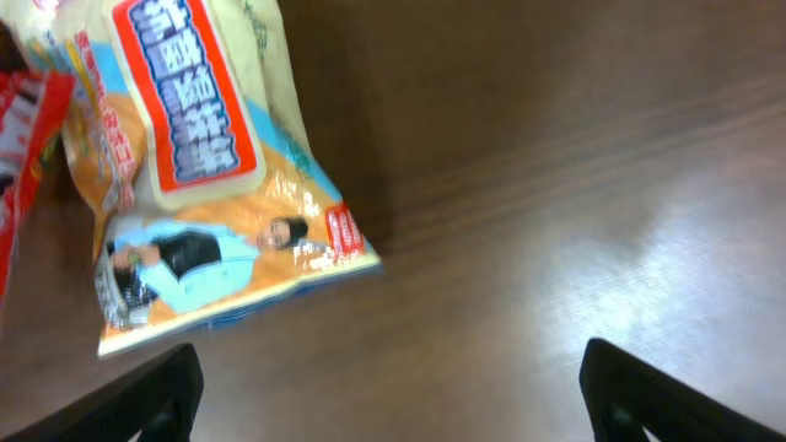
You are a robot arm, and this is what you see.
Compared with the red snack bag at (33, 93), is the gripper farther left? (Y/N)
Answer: N
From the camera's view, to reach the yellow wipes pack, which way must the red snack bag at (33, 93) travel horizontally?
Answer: Right
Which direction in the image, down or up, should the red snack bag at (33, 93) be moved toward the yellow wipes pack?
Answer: Down
